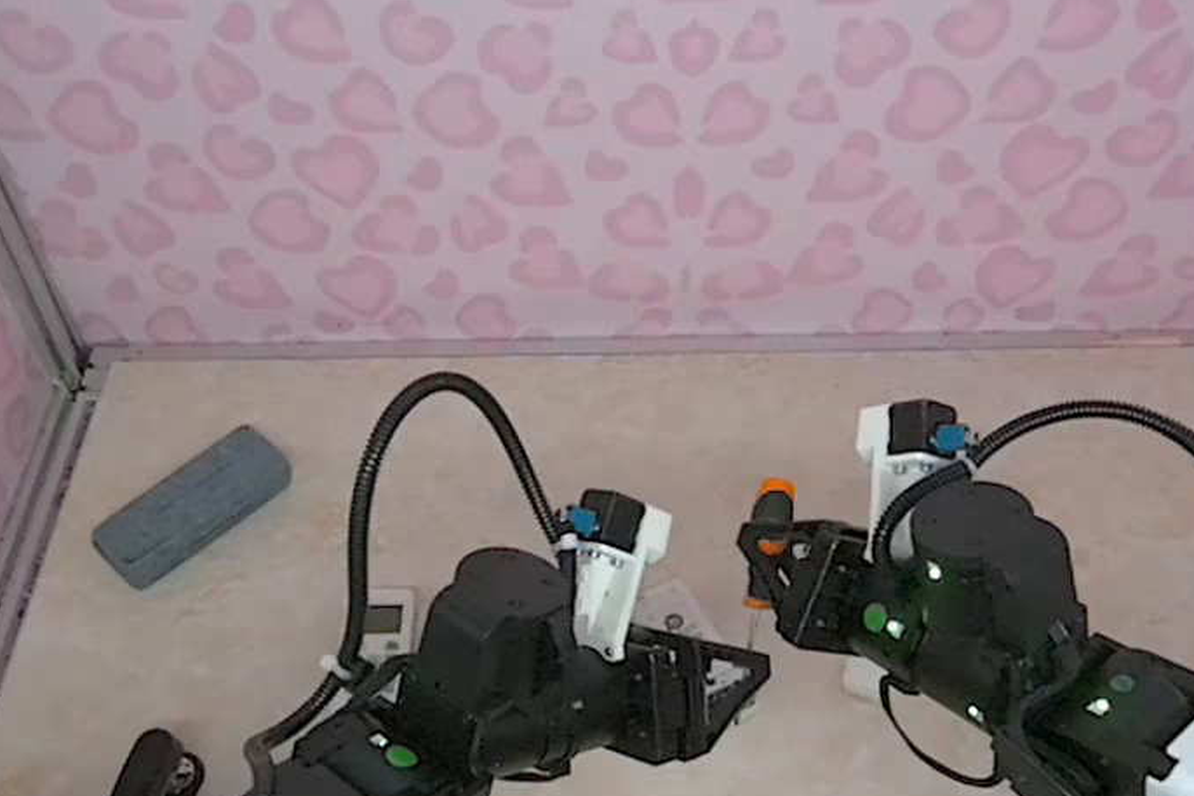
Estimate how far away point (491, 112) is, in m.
1.075
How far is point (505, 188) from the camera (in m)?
1.129
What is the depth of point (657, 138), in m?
1.093
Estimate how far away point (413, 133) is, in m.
1.088
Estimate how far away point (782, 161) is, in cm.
111.4
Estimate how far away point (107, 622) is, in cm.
104.2
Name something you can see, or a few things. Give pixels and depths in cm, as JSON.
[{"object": "grey rectangular sponge block", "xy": [167, 521], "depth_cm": 106.9}]
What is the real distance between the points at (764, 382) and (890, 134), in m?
0.247
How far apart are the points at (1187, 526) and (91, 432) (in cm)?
96.5
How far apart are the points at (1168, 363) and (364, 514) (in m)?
0.878
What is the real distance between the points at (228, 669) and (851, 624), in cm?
55.4
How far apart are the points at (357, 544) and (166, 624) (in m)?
0.476
